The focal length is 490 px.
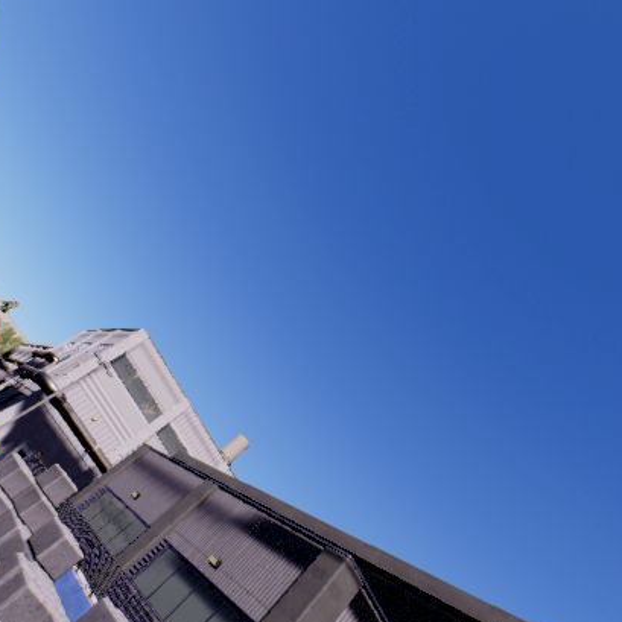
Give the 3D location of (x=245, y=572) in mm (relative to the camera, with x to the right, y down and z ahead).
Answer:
(-1830, 7560, 14650)

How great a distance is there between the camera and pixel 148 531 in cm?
1876

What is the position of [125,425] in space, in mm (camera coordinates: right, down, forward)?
(-16721, 10276, 46296)

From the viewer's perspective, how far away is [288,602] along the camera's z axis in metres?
12.6

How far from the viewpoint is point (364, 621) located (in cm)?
1343

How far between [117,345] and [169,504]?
28583 mm

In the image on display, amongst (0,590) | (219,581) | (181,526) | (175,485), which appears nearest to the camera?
(0,590)

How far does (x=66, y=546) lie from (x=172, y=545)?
3356 millimetres

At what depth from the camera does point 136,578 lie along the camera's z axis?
56.2ft

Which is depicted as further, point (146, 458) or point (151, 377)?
point (151, 377)

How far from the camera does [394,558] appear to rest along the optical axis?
860 inches

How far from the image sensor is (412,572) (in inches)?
817

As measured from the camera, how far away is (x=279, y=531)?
15.6 m

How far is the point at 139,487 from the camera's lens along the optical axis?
901 inches

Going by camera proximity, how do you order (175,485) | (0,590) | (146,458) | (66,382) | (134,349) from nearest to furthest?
(0,590) < (175,485) < (146,458) < (66,382) < (134,349)

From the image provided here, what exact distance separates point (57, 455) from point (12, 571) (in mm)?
33242

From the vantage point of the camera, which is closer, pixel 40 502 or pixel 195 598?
pixel 195 598

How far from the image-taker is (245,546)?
51.4 ft

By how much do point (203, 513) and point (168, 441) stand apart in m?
32.0

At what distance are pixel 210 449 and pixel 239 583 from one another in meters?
37.9

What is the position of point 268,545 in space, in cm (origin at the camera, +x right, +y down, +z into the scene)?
(-122, 707, 1523)

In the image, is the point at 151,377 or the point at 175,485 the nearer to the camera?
the point at 175,485

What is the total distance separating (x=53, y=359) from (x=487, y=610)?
166ft
